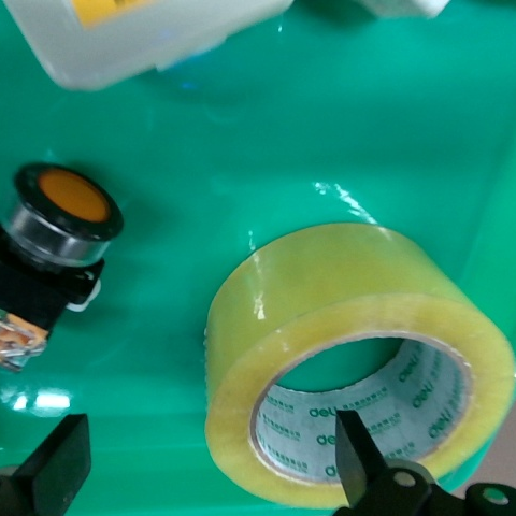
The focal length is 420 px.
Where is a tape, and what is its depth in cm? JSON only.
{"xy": [329, 285], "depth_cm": 12.8}
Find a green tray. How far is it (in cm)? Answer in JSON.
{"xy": [434, 129], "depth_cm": 14.3}
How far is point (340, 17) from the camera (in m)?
0.12
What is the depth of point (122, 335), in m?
0.17
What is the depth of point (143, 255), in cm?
15.6
